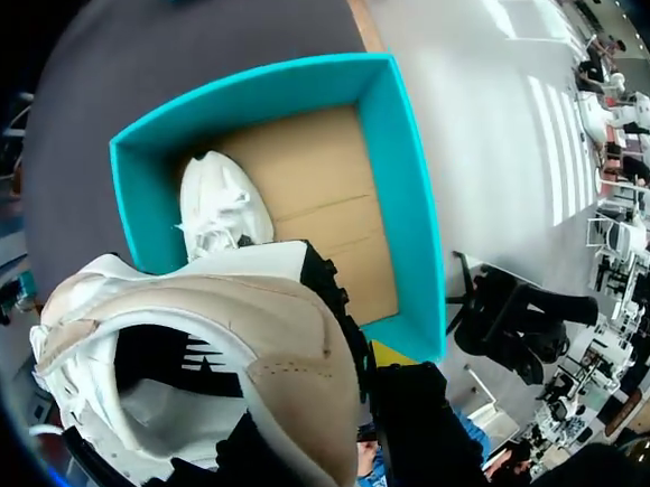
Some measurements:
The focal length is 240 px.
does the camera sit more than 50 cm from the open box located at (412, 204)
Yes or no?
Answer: No
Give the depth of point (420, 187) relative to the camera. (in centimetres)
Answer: 21.3 cm from the camera.
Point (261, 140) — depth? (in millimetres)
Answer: Approximately 298 mm.
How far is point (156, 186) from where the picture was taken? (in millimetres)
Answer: Close to 241 mm.
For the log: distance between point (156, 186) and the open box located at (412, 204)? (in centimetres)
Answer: Just about 31.5 cm.
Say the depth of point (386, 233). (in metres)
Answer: 0.347 m or so.
